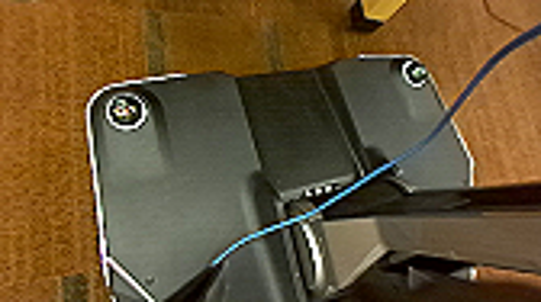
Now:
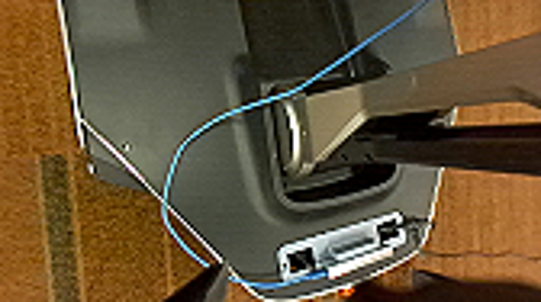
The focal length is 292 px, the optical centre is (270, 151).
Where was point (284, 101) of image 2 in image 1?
[303, 223]
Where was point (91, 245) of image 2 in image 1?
out of view
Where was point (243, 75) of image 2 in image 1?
[258, 190]
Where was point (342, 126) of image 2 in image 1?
[363, 257]
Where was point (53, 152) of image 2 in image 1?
[75, 271]
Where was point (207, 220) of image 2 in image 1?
out of view
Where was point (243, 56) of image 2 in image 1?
[257, 172]
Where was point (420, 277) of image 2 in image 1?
on the gripper
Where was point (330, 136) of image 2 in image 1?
[353, 264]
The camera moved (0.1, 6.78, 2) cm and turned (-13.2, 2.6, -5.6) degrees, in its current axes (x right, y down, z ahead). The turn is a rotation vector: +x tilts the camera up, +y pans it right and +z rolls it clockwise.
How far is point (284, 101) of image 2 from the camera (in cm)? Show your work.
Same point in image 1: (303, 223)
Lens distortion: small
Without the rotation = (303, 223) rotated by (13.2, -2.6, 5.6) degrees = (285, 156)
Parallax in y = 156 - 101 = 55 px
Pixels from centre = 156 - 151 = 5 px
Depth = (focal length * move down - pixels from centre * move ahead) / parallax = (292 * 6.78 - 5 * 2) / 55 = (1979.76 - 10) / 55 = 1969.76 / 55 = 35.8 cm
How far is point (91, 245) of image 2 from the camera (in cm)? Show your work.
Same point in image 1: out of view, so can't triangulate
Depth: about 66.3 cm
